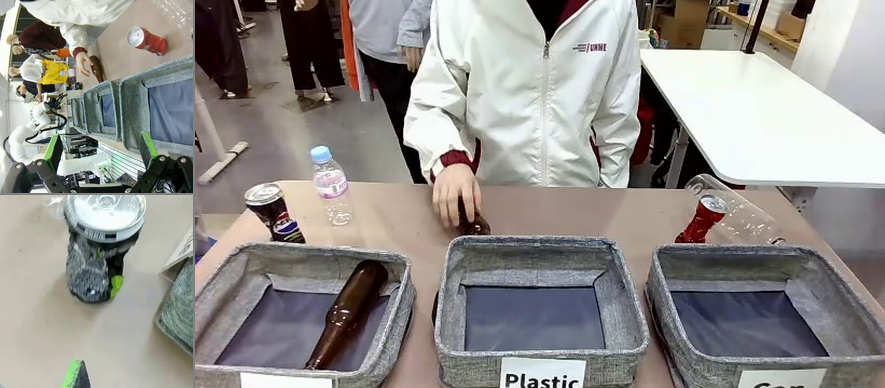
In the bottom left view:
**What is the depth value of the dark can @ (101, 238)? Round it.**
7 inches

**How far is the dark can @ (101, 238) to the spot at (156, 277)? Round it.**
6 inches

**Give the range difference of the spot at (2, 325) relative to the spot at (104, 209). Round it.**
3 inches

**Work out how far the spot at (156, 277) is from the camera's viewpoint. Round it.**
12 inches

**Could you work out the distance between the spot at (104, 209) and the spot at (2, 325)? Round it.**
6 inches

